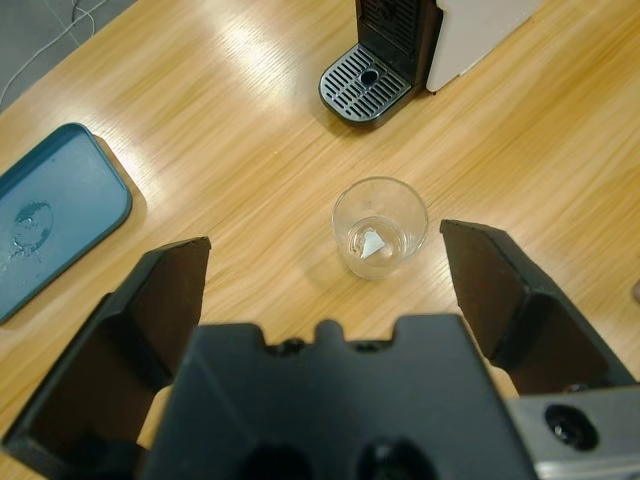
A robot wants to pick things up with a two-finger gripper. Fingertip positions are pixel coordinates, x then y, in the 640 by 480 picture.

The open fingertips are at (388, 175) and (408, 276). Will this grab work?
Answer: Yes

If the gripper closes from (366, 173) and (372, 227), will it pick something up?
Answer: Yes

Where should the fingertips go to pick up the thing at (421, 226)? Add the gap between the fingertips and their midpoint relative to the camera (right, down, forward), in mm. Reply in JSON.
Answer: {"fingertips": [[328, 230], [425, 245]], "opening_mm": 90, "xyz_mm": [45, -20, 275]}

